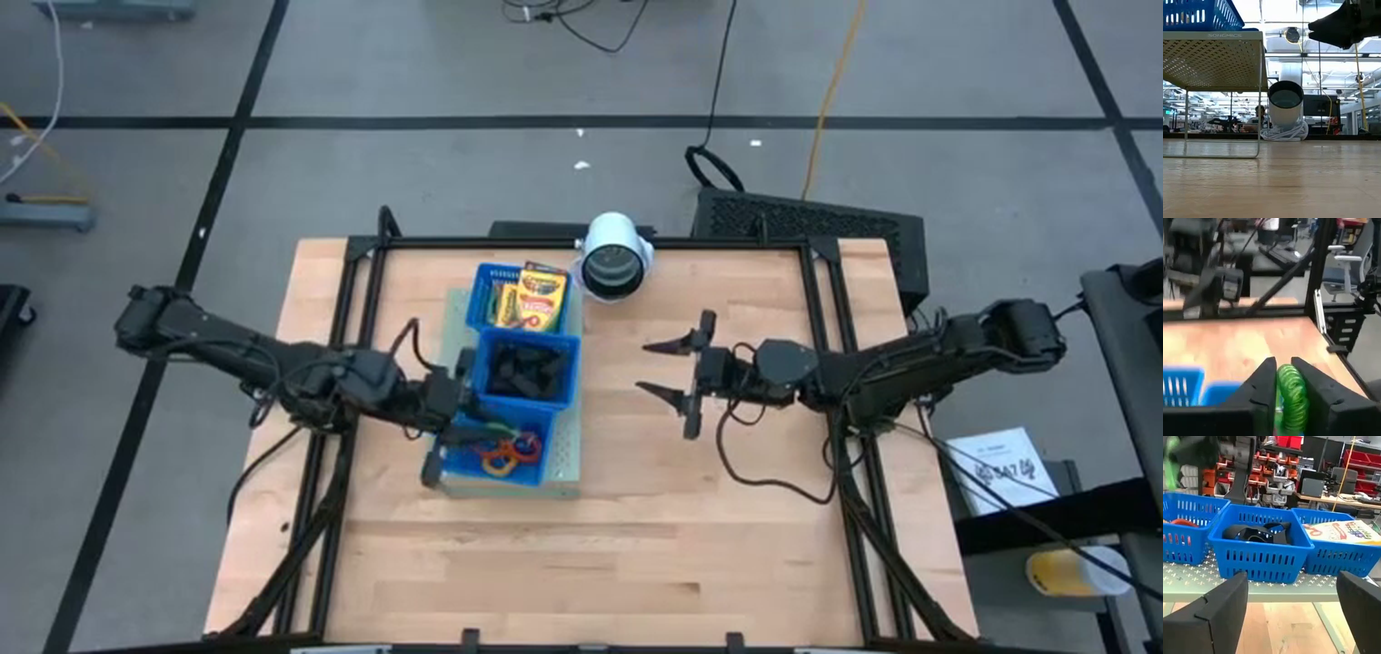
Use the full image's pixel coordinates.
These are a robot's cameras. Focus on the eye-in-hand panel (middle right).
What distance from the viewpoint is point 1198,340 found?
559mm

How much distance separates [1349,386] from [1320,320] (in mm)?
258

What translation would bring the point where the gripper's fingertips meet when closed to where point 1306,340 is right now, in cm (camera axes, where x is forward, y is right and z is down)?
(49.0, 9.7, 2.1)

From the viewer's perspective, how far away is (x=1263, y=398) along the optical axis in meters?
0.062

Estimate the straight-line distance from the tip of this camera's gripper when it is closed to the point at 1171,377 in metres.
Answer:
0.133

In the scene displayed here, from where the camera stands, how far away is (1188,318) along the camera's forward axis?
639 mm

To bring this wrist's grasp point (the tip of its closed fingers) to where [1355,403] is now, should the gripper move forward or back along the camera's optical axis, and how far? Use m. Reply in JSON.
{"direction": "back", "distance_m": 0.051}

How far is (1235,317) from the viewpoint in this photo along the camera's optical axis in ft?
2.199

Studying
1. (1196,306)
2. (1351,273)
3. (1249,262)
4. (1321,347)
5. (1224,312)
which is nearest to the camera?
(1196,306)

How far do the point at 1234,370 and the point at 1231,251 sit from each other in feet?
2.222

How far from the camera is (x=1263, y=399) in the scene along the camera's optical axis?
6.1 cm

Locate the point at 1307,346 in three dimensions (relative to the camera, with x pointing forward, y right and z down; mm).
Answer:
(576, 104, 56)

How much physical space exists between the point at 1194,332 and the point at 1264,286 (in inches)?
22.38

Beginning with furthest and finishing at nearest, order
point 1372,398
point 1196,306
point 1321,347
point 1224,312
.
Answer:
point 1224,312 → point 1321,347 → point 1372,398 → point 1196,306

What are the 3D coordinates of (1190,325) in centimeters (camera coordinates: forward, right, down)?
(62.1, -26.2, -0.5)

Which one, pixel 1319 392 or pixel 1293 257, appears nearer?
pixel 1319 392

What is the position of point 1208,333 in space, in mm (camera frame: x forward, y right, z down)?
(589, -194, 21)

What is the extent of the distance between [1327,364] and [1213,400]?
1.302 feet

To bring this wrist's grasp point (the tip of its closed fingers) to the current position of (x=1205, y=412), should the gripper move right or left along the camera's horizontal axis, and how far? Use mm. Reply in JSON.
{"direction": "left", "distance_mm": 18}

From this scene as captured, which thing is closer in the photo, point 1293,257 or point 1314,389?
point 1314,389

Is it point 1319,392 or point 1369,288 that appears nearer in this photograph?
point 1319,392

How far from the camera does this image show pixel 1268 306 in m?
0.744

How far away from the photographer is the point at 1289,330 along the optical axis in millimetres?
640

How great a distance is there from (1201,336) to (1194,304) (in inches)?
12.75

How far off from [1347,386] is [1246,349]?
0.272 meters

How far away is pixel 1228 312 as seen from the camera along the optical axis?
2.217 ft

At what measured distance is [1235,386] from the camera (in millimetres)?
174
